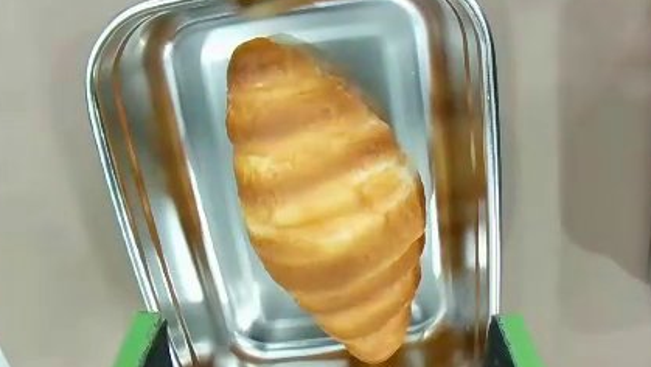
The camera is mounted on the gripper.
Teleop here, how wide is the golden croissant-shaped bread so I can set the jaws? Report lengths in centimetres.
6.2 centimetres

